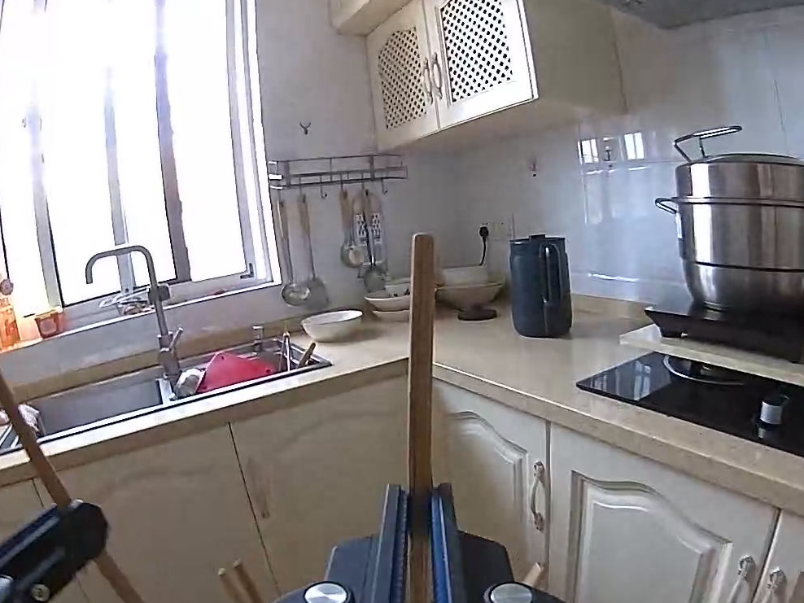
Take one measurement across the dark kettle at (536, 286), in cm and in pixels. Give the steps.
Actual size ≈ 14.2 cm
Edge pixels: (509, 289), (569, 284)
Apparent size = √((569 - 509)² + (289 - 284)²) = 60 px
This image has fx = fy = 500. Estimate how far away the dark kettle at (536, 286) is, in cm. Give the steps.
Depth = focal length · actual size / apparent size = 500 · 14.2 / 60 = 118.3 cm
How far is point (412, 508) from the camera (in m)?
0.121
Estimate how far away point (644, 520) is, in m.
0.663
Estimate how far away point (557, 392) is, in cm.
80.8
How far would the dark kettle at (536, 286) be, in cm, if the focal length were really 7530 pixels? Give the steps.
Depth = focal length · actual size / apparent size = 7530 · 14.2 / 60 = 1782.1 cm
